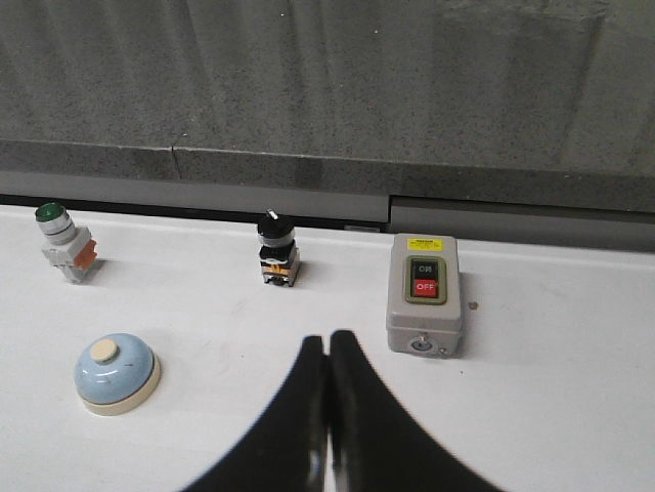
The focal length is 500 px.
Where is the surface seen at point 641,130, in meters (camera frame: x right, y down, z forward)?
(0.312, -0.102, 0.502)

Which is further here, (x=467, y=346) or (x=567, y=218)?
(x=567, y=218)

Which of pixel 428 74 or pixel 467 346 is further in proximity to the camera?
pixel 428 74

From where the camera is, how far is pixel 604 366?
1.342ft

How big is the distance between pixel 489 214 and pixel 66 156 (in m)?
0.449

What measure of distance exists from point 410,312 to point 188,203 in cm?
30.1

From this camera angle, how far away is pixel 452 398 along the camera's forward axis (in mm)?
392

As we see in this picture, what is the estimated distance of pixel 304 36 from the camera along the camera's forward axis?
74.7 cm

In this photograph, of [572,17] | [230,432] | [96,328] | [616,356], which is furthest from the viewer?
[572,17]

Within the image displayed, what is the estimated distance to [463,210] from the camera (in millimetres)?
518

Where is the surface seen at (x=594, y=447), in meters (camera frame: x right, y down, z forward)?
(0.190, 0.150, 0.359)

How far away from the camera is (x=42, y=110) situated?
58.7 cm

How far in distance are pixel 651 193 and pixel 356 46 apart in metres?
0.420

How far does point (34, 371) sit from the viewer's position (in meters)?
0.427

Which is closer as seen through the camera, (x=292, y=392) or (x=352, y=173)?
(x=292, y=392)

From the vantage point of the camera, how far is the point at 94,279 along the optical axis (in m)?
0.510

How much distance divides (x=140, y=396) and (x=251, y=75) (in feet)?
1.364

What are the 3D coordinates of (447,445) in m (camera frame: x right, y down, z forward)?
(0.089, 0.151, 0.364)

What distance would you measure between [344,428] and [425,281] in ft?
1.141

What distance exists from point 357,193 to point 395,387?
21.0cm

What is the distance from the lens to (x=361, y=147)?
49.9 centimetres

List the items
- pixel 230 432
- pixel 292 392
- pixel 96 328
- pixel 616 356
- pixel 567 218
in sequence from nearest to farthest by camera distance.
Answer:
pixel 292 392
pixel 230 432
pixel 616 356
pixel 96 328
pixel 567 218

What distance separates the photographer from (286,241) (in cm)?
45.6
